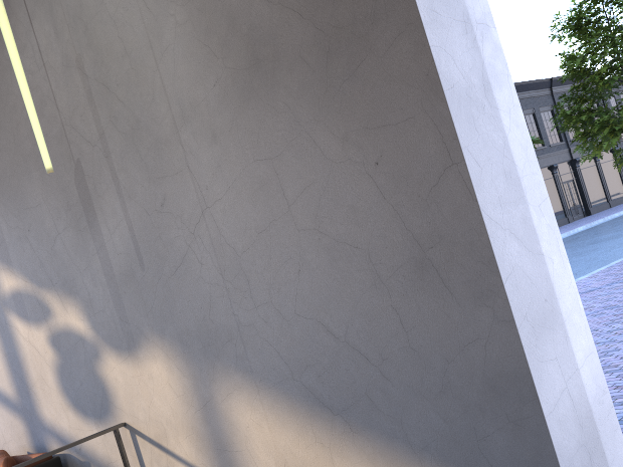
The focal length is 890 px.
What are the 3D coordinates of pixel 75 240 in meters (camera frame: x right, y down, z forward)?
(-1.47, 0.04, 5.53)

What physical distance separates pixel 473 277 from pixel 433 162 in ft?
1.58

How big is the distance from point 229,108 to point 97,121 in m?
1.15

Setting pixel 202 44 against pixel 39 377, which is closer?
pixel 202 44

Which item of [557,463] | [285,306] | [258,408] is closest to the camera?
[557,463]

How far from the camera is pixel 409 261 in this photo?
3.73 metres

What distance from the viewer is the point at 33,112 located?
15.0ft

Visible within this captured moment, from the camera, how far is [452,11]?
362cm

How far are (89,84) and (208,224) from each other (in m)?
1.19

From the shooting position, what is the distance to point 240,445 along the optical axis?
477 centimetres

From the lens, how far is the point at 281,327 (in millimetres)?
4356

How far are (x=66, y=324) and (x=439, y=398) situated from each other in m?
2.99

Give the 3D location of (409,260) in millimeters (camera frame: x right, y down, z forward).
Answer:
(407, 114, 3724)

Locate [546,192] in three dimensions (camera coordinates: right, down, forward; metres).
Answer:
(0.98, -0.17, 3.78)

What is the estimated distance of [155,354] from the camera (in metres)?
5.17

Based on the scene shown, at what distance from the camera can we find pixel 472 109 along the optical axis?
3.56m

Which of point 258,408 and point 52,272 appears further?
point 52,272

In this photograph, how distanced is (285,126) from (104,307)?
6.71 feet

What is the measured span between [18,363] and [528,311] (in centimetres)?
423

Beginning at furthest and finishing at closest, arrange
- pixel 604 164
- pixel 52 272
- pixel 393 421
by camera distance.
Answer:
pixel 604 164 > pixel 52 272 > pixel 393 421

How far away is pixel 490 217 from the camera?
11.4ft

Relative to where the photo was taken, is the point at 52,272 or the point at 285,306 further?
the point at 52,272

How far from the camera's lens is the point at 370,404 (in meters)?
4.04
